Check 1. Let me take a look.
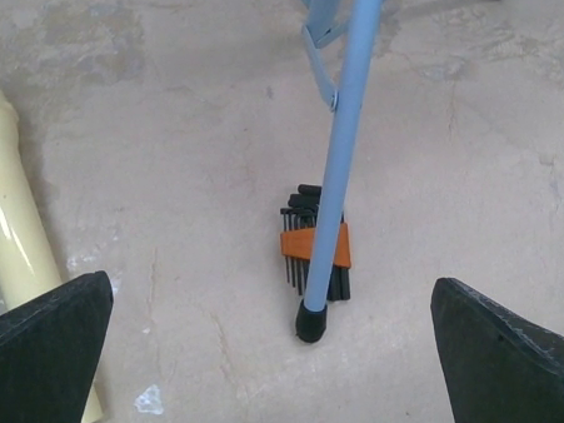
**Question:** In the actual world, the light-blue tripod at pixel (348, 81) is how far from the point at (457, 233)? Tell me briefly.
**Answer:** Straight line: 18cm.

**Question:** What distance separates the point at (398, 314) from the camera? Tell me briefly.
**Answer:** The depth is 37cm.

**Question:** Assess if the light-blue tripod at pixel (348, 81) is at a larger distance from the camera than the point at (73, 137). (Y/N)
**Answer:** N.

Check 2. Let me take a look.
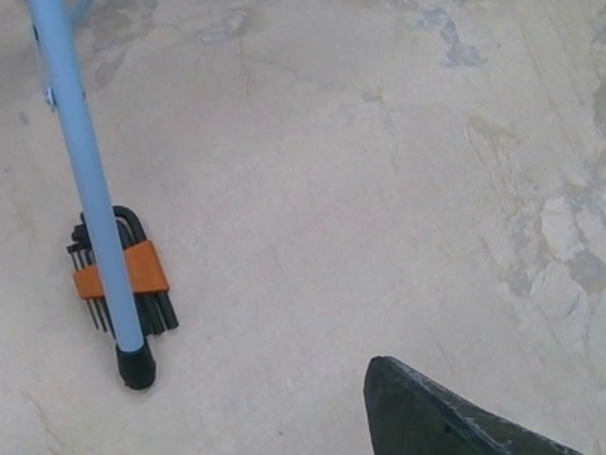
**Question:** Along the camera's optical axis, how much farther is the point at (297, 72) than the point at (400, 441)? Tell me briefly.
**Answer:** 32cm.

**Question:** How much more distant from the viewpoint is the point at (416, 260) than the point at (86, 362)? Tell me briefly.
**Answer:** 7cm more distance.

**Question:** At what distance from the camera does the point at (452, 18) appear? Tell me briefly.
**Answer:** The camera is 49cm from the point at (452, 18).

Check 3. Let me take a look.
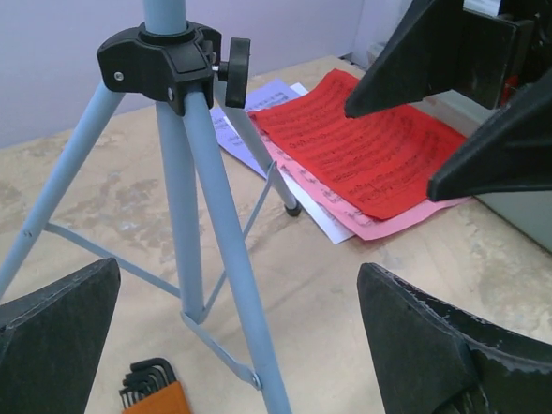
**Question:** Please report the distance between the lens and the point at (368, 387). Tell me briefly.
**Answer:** It's 35cm away.

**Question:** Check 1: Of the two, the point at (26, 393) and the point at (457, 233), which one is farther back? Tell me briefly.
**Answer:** That's the point at (457, 233).

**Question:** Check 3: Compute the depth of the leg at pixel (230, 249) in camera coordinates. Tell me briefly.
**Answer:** 20cm from the camera.

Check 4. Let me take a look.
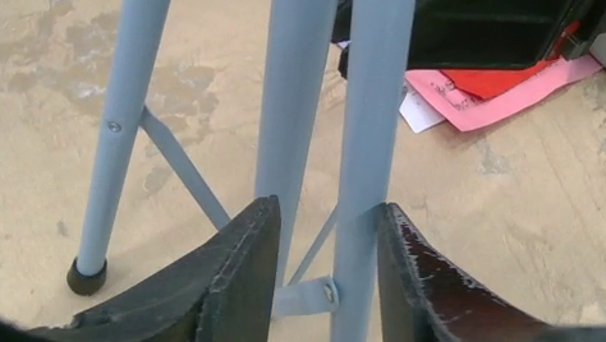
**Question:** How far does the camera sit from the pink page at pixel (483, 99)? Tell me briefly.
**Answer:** Close to 44cm.

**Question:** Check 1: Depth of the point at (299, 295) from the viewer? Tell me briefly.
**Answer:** Roughly 36cm from the viewpoint.

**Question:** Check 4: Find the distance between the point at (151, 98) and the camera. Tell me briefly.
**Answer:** 41cm from the camera.

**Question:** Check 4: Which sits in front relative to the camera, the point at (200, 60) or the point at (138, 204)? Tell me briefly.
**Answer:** The point at (138, 204) is nearer the lens.

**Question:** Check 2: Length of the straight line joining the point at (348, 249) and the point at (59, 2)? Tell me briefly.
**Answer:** The distance is about 22cm.

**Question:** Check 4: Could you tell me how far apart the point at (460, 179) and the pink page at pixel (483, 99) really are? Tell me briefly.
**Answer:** That's roughly 8cm.

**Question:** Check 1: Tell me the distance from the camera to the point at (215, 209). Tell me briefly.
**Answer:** Roughly 38cm.

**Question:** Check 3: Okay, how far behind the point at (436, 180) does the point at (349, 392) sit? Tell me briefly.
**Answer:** Around 16cm, I think.

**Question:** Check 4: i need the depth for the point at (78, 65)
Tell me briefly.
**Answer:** 41cm or so.

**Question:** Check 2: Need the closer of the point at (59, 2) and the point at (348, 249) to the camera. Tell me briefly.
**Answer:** Looks like the point at (59, 2).

